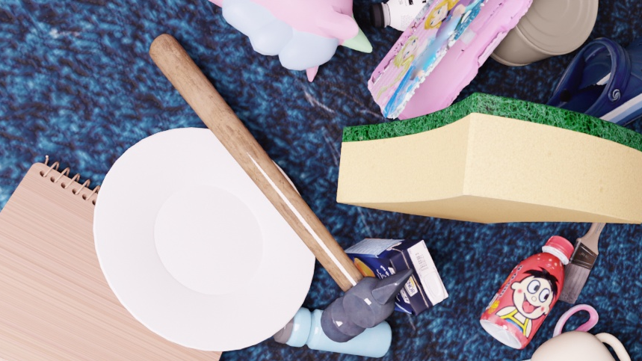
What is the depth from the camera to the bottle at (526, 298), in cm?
79.6
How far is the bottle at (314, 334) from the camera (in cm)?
69.5
